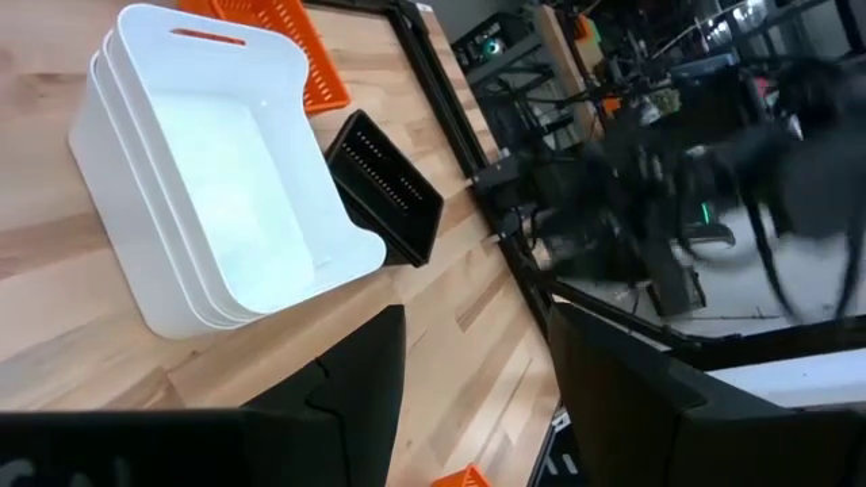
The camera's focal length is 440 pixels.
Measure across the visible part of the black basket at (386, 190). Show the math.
Physical span ≈ 16.2 cm
Edges: (336, 137), (430, 251)
Span in the image = √((430 − 336)² + (251 − 137)²) = 148 px
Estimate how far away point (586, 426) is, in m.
0.09
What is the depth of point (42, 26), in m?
0.32
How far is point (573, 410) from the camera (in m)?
0.09
